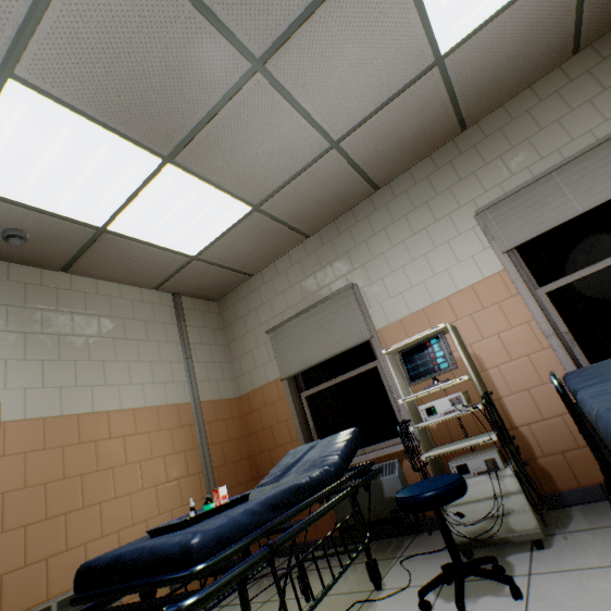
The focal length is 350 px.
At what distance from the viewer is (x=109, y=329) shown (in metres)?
3.70

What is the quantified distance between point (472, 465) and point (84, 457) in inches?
122

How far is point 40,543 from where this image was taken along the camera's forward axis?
2.57 m

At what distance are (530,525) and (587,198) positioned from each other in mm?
2455

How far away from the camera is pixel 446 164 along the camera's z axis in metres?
3.49

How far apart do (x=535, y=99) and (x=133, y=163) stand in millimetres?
3536

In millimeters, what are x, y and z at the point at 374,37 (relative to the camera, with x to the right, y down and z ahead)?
(472, -1819, 2327)

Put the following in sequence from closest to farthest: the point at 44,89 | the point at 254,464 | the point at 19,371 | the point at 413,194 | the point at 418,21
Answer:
the point at 44,89 < the point at 418,21 < the point at 19,371 < the point at 413,194 < the point at 254,464

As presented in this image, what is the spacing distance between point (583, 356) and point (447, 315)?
108 cm

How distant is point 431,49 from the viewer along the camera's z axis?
8.32ft

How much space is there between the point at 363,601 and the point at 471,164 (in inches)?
145

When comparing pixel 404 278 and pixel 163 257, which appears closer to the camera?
pixel 404 278

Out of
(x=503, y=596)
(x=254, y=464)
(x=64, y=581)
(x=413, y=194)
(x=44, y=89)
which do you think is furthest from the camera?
(x=254, y=464)

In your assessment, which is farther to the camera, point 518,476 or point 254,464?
point 254,464

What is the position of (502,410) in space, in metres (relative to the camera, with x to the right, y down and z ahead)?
(1.68, 0.89, 2.92)

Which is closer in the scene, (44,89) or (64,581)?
(44,89)

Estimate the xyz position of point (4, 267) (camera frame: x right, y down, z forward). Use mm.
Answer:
(-2694, -338, 3194)

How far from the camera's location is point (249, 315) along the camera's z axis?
4770 millimetres

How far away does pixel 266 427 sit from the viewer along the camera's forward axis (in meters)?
4.33

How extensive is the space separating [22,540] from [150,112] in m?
3.09

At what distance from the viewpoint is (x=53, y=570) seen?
2553 millimetres

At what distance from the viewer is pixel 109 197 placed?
2.90 metres

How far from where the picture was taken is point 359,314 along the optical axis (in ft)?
12.3
